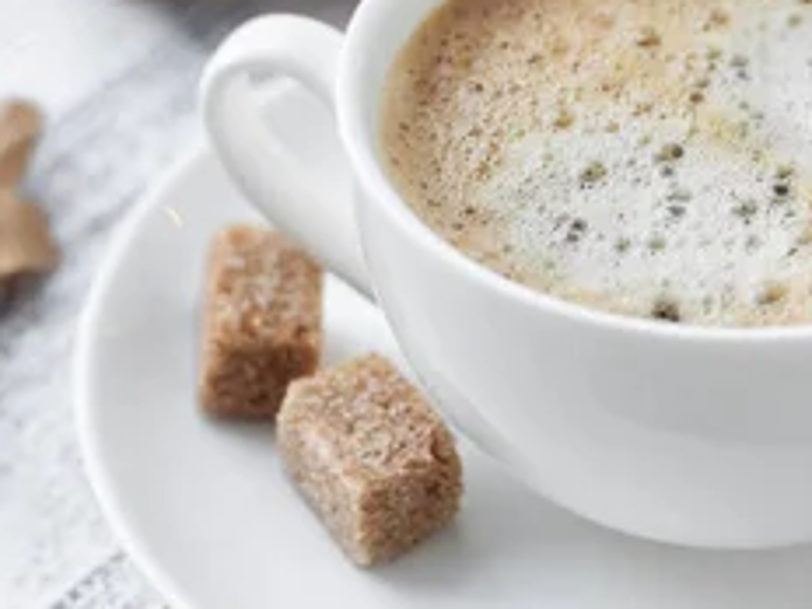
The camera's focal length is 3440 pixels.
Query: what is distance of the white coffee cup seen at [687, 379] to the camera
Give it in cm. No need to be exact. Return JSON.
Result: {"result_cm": 41}
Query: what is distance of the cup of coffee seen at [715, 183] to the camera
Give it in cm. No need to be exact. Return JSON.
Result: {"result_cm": 44}
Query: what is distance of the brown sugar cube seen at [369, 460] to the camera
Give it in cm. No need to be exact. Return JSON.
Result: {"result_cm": 44}
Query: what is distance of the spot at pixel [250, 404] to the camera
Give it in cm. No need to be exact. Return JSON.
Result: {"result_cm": 46}
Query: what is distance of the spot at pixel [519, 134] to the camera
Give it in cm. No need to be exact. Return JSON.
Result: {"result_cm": 45}
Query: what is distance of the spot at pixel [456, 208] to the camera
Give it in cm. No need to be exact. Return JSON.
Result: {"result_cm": 44}
